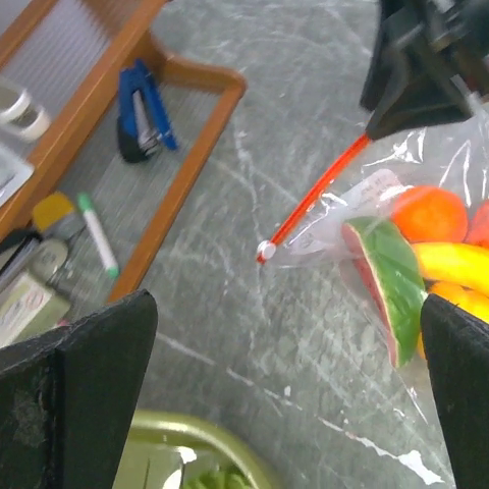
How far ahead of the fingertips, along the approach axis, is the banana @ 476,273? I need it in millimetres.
around 134 millimetres
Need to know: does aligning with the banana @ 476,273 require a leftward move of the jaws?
nope
